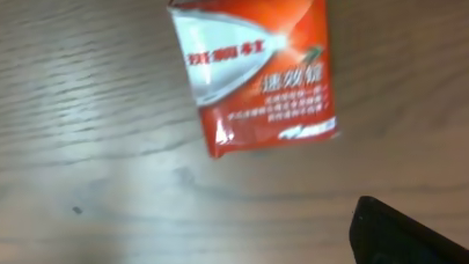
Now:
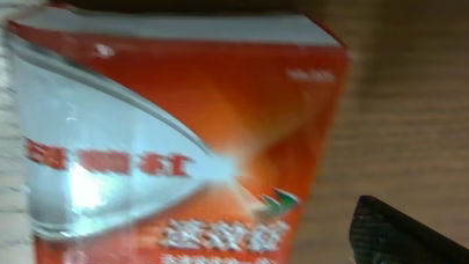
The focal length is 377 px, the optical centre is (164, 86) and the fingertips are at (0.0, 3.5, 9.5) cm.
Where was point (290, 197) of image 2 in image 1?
[316, 48]
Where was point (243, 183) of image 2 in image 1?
[292, 46]
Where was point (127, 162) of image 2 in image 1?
[235, 51]
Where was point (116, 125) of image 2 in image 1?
[226, 34]
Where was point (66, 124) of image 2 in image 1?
[204, 40]
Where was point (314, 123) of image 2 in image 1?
[314, 6]
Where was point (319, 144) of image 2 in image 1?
[320, 16]
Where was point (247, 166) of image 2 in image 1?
[291, 37]
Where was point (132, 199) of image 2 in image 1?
[242, 70]
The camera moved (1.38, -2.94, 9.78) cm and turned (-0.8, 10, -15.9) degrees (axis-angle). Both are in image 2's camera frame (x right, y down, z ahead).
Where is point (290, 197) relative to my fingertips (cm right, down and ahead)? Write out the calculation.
In image 1: (316, 48)
Lens distortion: small
Without the rotation = (316, 48) rotated by (0.8, -10, 15.9) degrees = (250, 77)
Shift in y = 77 - 197 = -120 px
Pixels from centre = 77 - 86 = -9 px
Depth = (focal length · move down - pixels from centre · move ahead) / shift = (377 · (-2.94) - (-9) · 9.78) / (-120) = (-1108.38 - (-88.02)) / (-120) = -1020.36 / (-120) = 8.5 cm
Right of the camera = (x - centre x) · depth / focal length = (290 - 164) · 8.5 / 377 = 2.8 cm
Down from the camera = (y - centre y) · depth / focal length = (197 - 86) · 8.5 / 377 = 2.5 cm
From the fingertips = (right, down, depth) - fingertips = (2.8, 2.5, 8.5) - (0.0, 3.5, 9.5) = (2.8, -1.0, -1.0) cm
Would closing now pinch that exact spot? maybe
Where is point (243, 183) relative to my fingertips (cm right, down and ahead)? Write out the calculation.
In image 1: (292, 46)
Lens distortion: small
Without the rotation = (292, 46) rotated by (0.8, -10, 15.9) degrees = (229, 69)
Shift in y = 69 - 183 = -114 px
Pixels from centre = 69 - 86 = -17 px
Depth = (focal length · move down - pixels from centre · move ahead) / shift = (377 · (-2.94) - (-17) · 9.78) / (-114) = (-1108.38 - (-166.26)) / (-114) = -942.12 / (-114) = 8.3 cm
Right of the camera = (x - centre x) · depth / focal length = (243 - 164) · 8.3 / 377 = 1.7 cm
Down from the camera = (y - centre y) · depth / focal length = (183 - 86) · 8.3 / 377 = 2.1 cm
From the fingertips = (right, down, depth) - fingertips = (1.7, 2.1, 8.3) - (0.0, 3.5, 9.5) = (1.7, -1.4, -1.2) cm
Would closing now pinch that exact spot? maybe
